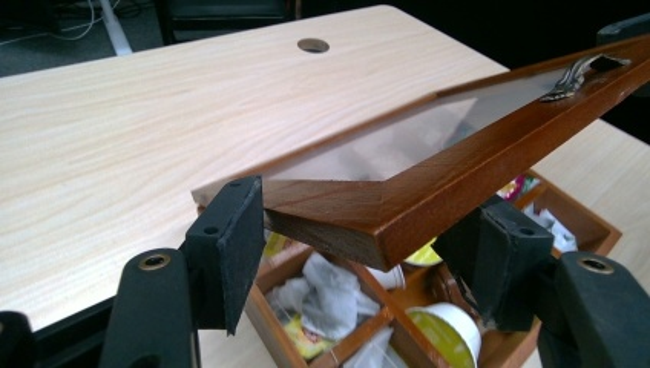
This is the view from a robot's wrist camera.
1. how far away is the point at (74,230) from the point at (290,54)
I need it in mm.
about 352 mm
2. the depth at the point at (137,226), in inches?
about 10.6 in
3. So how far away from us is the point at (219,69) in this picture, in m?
about 0.437 m
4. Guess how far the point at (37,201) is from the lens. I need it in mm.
about 273 mm
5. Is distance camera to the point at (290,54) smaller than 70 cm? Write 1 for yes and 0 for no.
1
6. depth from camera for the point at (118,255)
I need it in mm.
about 250 mm
